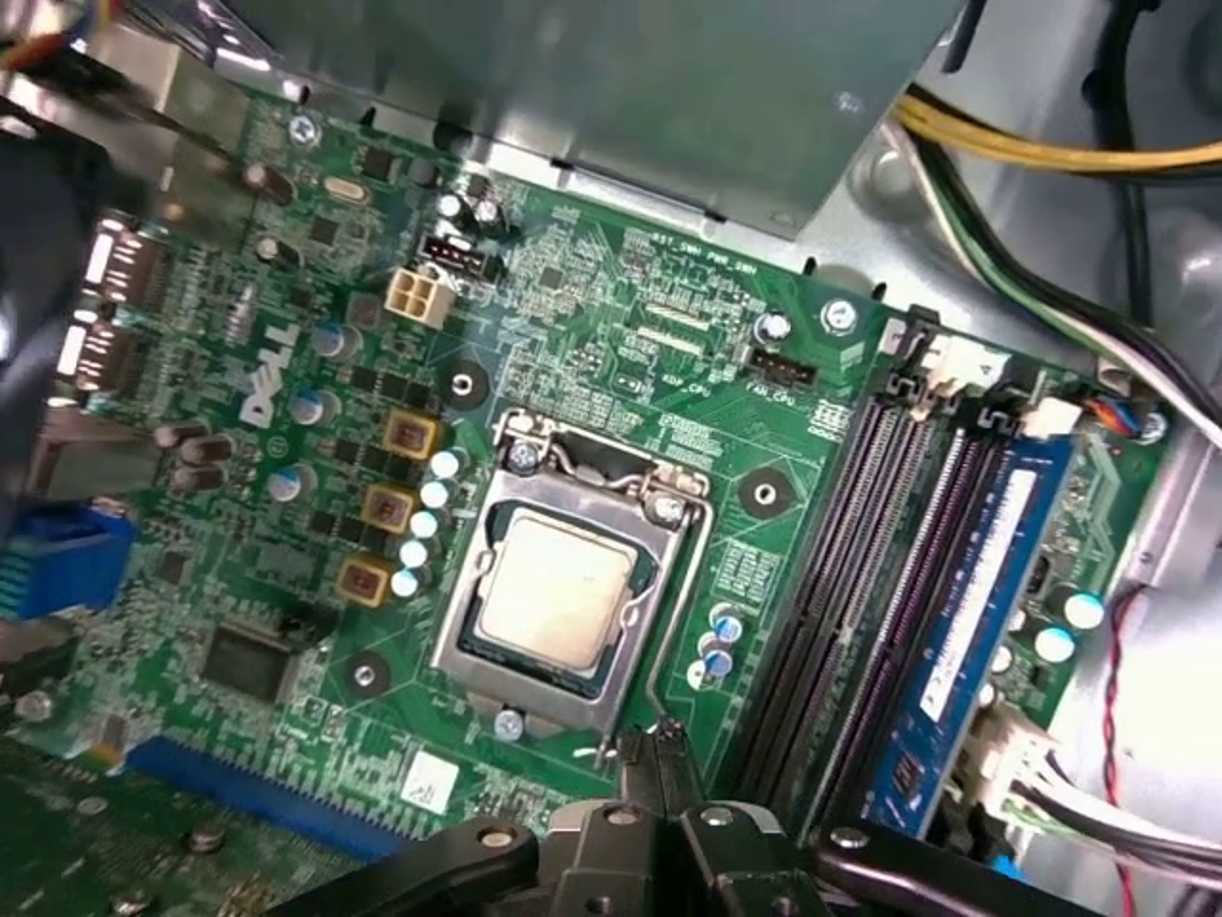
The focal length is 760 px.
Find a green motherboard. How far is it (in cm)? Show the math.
Pixel: (596, 323)
Edges: (92, 401), (777, 628)
Size in pixels = √((777 - 92)² + (628 - 401)²) = 722 px
Physical size ≈ 17.6 cm
Distance from the camera = focal length × physical size / size in pixels = 760 × 17.6 / 722 = 18.5 cm
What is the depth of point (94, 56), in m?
0.15
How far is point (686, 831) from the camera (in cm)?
10.3
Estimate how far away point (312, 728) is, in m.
0.19
